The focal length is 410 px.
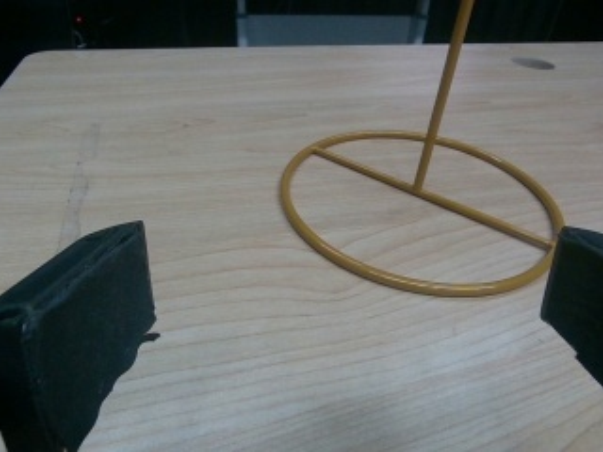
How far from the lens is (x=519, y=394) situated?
14.1cm

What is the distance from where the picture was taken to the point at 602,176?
0.271 meters

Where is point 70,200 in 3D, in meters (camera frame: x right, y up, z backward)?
(-0.124, 0.014, -0.220)

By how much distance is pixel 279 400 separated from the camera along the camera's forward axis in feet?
0.448

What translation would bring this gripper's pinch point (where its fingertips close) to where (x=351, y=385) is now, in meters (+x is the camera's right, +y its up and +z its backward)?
(0.005, -0.049, -0.029)

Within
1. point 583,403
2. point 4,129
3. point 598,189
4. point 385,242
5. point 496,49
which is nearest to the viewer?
point 583,403

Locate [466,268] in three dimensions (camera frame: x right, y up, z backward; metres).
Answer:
(0.078, -0.020, -0.191)

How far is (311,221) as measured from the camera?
0.704 ft

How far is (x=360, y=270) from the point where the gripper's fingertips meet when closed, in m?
0.074

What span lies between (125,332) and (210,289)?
9.5 cm

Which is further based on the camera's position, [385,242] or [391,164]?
[391,164]

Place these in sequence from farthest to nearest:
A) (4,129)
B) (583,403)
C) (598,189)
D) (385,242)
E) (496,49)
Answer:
(496,49)
(4,129)
(598,189)
(385,242)
(583,403)

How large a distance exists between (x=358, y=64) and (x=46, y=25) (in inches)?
43.82

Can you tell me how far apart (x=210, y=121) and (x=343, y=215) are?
146mm

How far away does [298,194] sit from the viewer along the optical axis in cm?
23.4

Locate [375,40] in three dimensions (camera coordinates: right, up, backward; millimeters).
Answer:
(314, 783, -1709)

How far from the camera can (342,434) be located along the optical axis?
0.128m

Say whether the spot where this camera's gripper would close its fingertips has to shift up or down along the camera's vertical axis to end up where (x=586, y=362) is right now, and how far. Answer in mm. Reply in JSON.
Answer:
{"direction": "down", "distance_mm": 21}

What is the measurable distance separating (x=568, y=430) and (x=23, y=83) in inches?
17.04

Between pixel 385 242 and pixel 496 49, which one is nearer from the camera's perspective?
pixel 385 242

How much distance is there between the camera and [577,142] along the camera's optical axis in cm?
31.2

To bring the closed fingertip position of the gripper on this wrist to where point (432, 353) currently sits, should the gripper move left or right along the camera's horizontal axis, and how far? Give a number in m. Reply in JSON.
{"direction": "right", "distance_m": 0.037}

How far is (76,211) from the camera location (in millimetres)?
212

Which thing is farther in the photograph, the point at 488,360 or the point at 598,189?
the point at 598,189

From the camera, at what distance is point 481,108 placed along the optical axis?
356mm

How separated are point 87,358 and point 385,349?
0.112 meters

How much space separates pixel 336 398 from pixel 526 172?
0.702 ft
